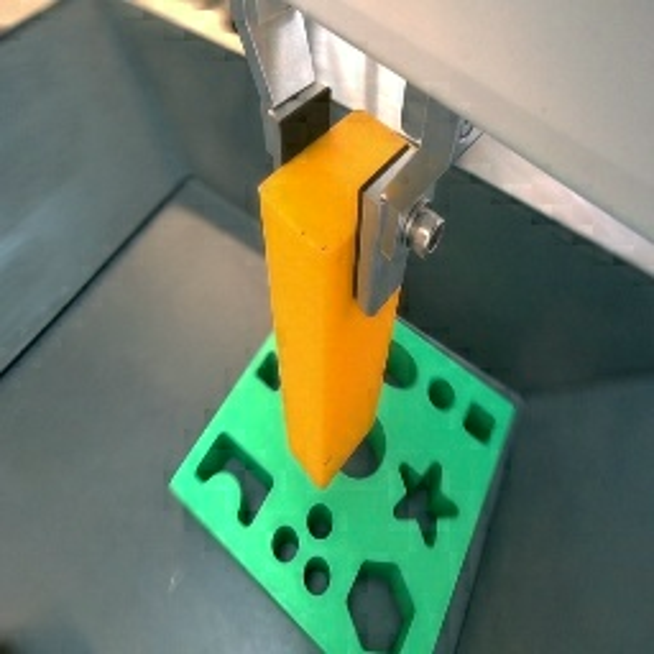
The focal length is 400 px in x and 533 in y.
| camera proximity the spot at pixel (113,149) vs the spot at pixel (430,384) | the spot at pixel (430,384) |
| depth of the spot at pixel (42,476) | 390 mm |
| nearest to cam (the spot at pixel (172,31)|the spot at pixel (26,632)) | the spot at pixel (26,632) |
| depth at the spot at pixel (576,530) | 324 mm |
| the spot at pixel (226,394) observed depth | 433 mm |
